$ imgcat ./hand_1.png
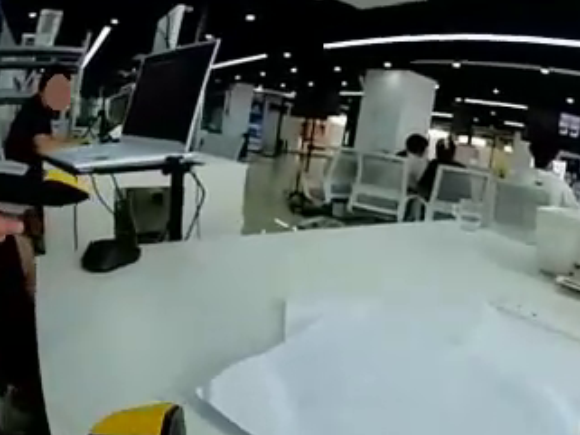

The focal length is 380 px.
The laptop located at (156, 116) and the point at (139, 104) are 113 mm apart.
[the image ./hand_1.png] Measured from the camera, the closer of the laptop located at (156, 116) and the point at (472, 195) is the laptop located at (156, 116).
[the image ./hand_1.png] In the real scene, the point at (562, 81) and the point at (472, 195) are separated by 3457 mm, point to point.
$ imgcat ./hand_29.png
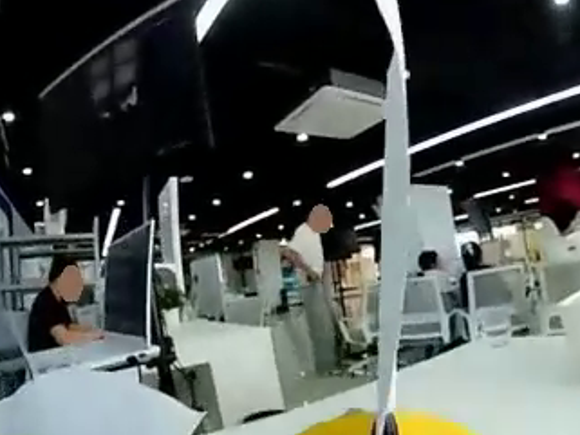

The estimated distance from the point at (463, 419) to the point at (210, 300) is 3639 mm.
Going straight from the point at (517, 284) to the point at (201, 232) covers 4307 mm.
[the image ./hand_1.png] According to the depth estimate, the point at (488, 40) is 3782 mm from the camera.
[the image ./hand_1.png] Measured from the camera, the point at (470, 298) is 518 mm away.
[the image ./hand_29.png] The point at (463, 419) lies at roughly 462 mm from the camera.
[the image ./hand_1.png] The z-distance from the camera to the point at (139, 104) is 875 mm.
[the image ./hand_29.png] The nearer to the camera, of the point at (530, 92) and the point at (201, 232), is the point at (530, 92).
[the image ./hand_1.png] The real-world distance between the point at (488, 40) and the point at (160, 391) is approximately 4838 mm.
